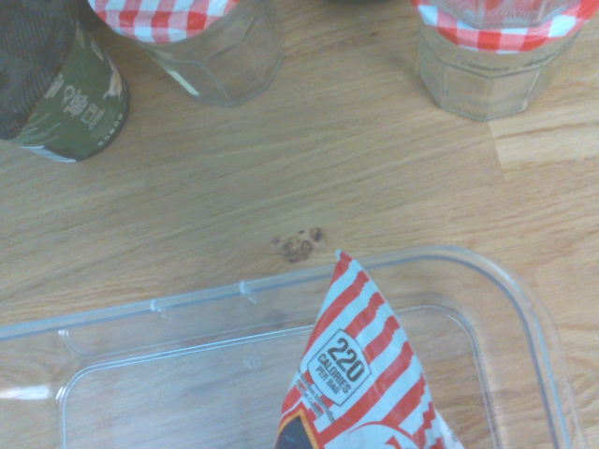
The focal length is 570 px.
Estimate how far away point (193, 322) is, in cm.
31.2
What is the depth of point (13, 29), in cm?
28.4
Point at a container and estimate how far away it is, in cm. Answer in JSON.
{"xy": [474, 84], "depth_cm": 27.0}
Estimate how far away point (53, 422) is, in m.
0.32
